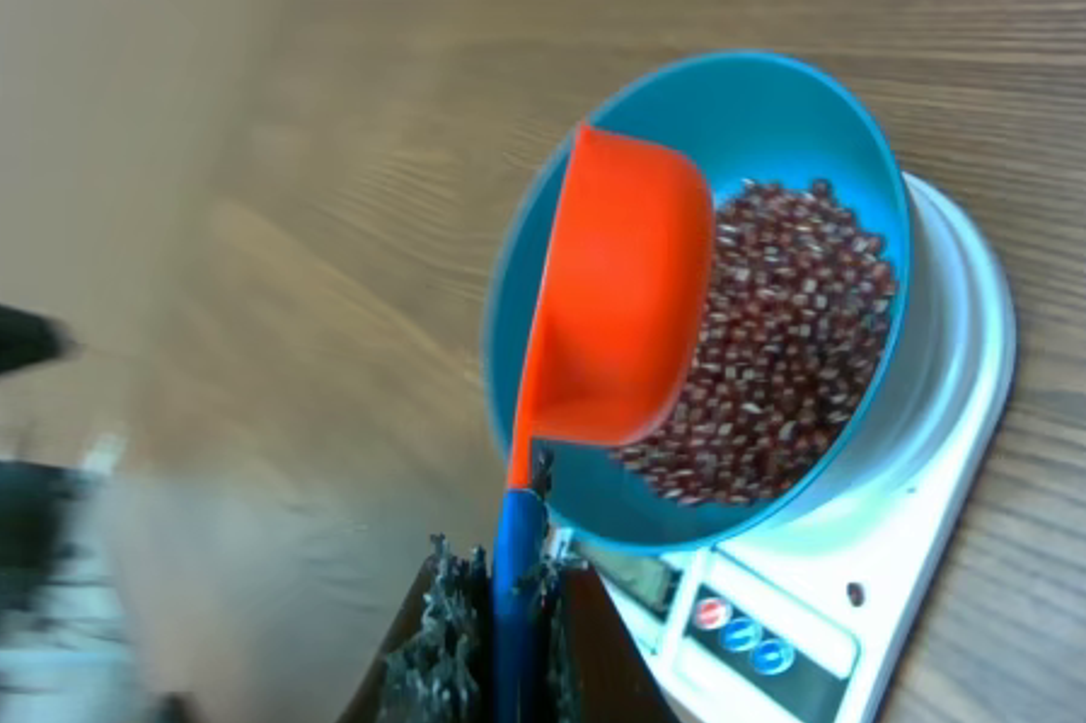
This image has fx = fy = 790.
Lengthwise, the red scoop comes in at around 5.7 centimetres.
The camera's distance to the red scoop comes out to 13.3 centimetres.
The z-distance from the camera to the white scale is 25.3 centimetres.
